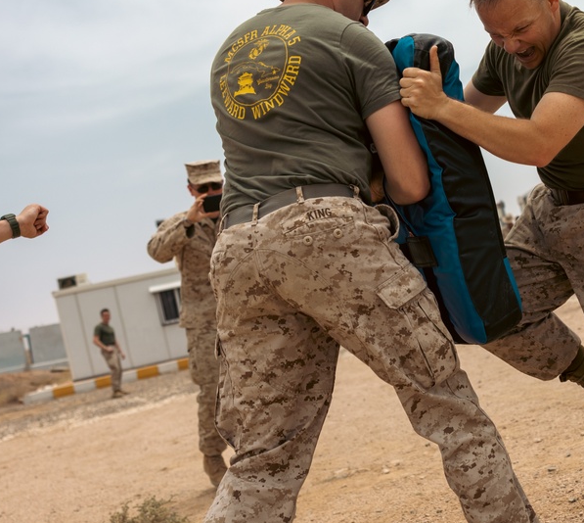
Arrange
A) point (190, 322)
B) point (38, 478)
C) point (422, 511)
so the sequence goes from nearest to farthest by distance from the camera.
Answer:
1. point (422, 511)
2. point (190, 322)
3. point (38, 478)

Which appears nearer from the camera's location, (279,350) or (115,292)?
(279,350)

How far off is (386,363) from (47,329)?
142 feet

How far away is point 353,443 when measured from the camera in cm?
839

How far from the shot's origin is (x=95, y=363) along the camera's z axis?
93.0 ft

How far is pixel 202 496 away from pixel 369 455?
1.41 meters

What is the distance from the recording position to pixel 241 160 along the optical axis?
320cm

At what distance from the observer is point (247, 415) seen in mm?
3073

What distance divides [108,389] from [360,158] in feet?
71.6

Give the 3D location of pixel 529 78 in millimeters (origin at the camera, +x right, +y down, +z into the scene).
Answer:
(945, -726, 3630)

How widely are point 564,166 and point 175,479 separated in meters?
6.19

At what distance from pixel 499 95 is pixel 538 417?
359 cm

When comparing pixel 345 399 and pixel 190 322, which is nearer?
pixel 190 322

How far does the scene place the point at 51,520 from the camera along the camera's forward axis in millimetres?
8179

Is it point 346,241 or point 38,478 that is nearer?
point 346,241

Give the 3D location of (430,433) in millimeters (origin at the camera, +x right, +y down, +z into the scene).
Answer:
(455, 562, 3020)

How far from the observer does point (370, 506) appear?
18.6ft

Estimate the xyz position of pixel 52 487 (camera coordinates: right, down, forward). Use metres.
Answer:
(-2.54, 2.40, 10.07)

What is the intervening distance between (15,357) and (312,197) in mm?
48040

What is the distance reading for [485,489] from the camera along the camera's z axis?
294 cm

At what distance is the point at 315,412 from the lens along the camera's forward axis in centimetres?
317

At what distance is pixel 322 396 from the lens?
3.20 metres

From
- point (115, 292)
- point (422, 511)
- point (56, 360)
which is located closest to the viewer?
point (422, 511)
